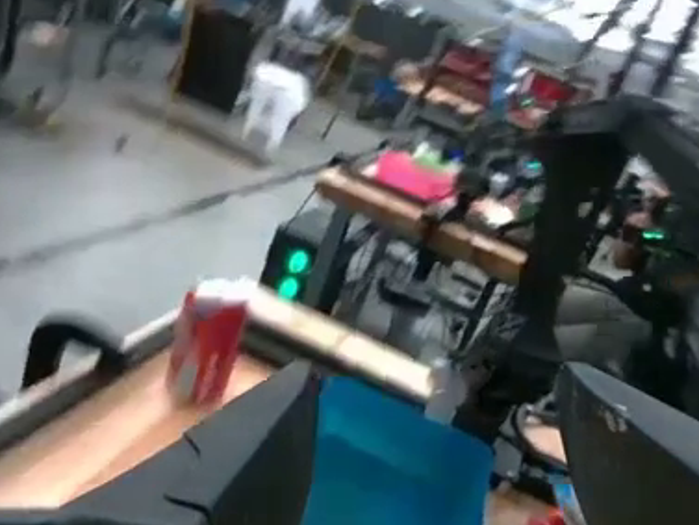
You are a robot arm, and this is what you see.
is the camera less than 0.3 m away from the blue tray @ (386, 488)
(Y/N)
N.

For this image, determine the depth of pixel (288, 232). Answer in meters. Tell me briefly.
From where the picture was taken, pixel (288, 232) is about 2.29 m away.

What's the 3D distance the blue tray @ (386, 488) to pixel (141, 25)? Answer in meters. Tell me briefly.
As the crow flies, the blue tray @ (386, 488) to pixel (141, 25) is 5.68 m.

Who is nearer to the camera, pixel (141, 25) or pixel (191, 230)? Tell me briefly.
Between pixel (191, 230) and pixel (141, 25), the nearer to the camera turns out to be pixel (191, 230).

